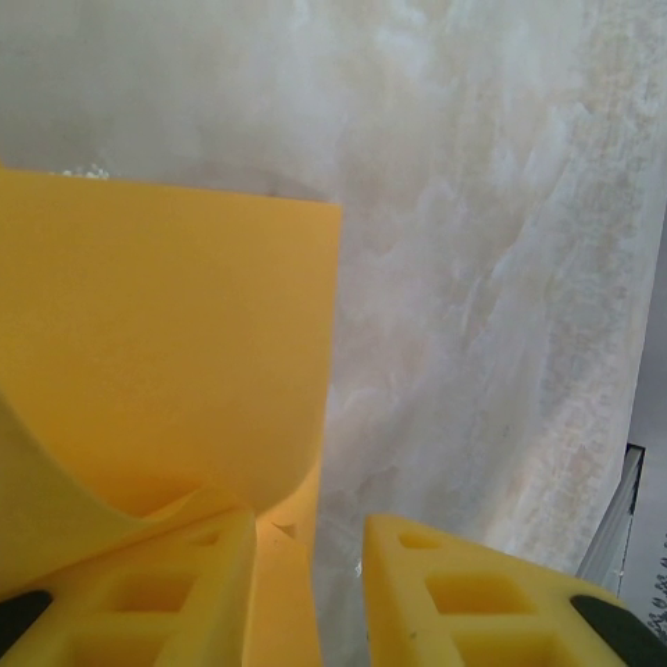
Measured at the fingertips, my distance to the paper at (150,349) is 4.3 cm.
